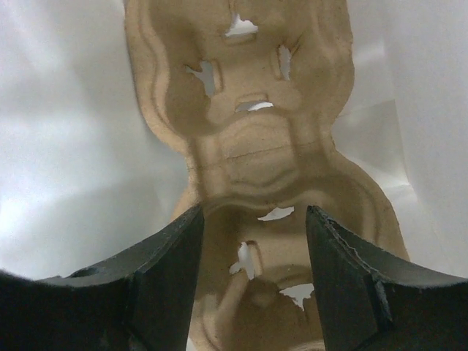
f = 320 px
Q: What distance is the cup carrier at (240, 110) from the robot's fingertips? Roughly is fine. Reply in plain English.
A: 2 inches.
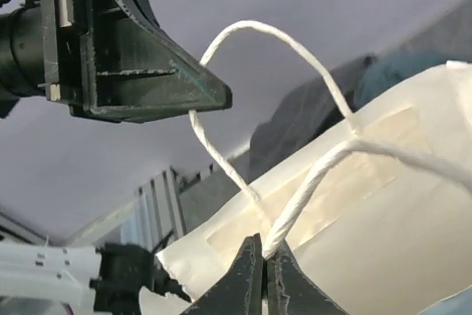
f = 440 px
Q: What distance is the open bag at (410, 224) from the robot's fingertips? Roughly is fine. Reply in plain English.
A: 5 inches.
